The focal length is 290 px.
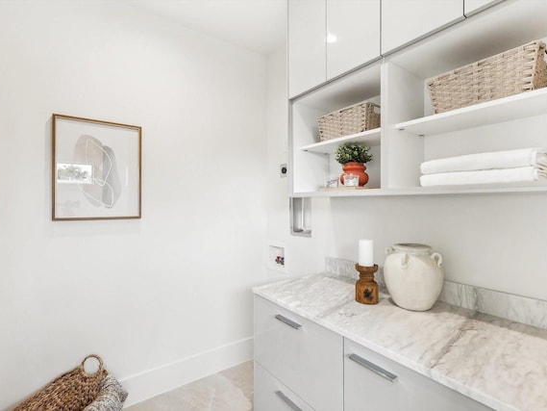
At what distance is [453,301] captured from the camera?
1.32m

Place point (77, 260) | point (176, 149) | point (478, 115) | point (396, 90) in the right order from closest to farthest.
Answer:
point (478, 115) → point (396, 90) → point (77, 260) → point (176, 149)

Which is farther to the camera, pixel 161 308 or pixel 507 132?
pixel 161 308

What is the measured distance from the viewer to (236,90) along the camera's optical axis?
7.86ft

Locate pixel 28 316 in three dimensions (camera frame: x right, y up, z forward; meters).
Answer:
(-1.36, -0.61, 1.62)

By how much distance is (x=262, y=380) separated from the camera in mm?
1525

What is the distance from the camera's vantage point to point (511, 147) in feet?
3.80

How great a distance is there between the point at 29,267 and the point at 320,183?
1750 mm

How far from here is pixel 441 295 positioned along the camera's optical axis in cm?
137

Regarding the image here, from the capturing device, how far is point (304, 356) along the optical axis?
49.7 inches

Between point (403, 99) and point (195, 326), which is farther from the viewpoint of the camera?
point (195, 326)

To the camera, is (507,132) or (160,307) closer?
(507,132)

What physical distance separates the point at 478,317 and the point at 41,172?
2290mm

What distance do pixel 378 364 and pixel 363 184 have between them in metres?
0.86

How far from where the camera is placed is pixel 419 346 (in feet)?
3.12

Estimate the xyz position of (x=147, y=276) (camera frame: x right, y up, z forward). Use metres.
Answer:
(-0.87, -0.49, 2.01)

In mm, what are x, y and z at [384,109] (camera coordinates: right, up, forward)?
(488, 425, 1274)

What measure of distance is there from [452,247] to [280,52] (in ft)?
6.52

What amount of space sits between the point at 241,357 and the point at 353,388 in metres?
1.59

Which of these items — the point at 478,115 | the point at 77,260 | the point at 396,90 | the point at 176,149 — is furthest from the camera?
the point at 176,149

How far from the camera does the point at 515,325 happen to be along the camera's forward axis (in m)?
1.10

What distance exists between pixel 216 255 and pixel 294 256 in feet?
2.04

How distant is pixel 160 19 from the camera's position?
2.03 meters
